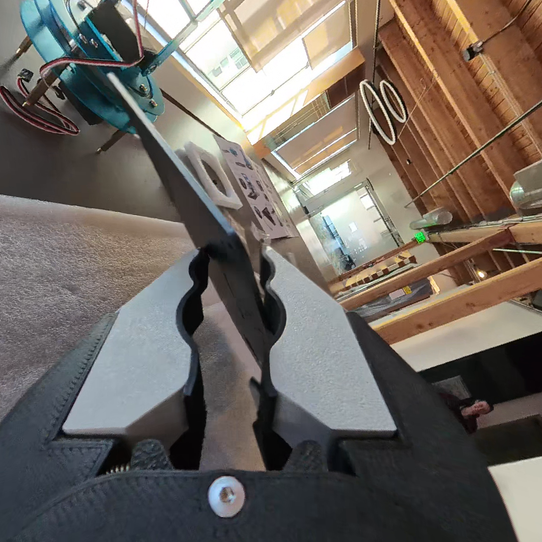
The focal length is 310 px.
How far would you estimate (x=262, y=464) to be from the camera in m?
0.288

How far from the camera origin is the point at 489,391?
494.5 cm

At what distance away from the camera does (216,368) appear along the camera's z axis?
0.960 ft

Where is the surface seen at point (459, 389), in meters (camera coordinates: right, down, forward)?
(2.786, 1.808, 5.064)

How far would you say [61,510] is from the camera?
0.044 metres

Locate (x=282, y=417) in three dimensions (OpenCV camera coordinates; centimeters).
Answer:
(0.2, 3.3, 7.1)

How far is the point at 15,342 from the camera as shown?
14.7 centimetres

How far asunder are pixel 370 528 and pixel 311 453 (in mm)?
14

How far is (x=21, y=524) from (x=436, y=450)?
0.074 m

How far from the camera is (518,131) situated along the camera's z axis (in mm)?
4351

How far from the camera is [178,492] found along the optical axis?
1.90 inches

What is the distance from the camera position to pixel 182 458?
0.205 m

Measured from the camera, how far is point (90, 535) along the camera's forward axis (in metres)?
0.042

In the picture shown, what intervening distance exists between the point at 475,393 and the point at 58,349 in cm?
602.3

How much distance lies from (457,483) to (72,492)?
0.215 feet

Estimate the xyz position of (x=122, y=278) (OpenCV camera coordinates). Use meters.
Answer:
(-0.121, 0.006, 0.239)
